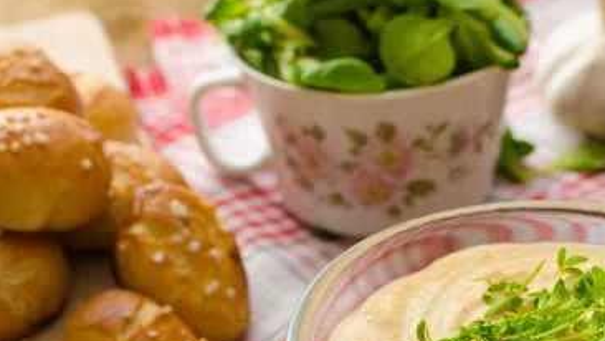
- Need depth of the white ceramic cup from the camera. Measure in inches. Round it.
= 23
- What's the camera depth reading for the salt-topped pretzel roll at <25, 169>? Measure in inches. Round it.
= 20
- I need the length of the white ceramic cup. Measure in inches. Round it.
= 4
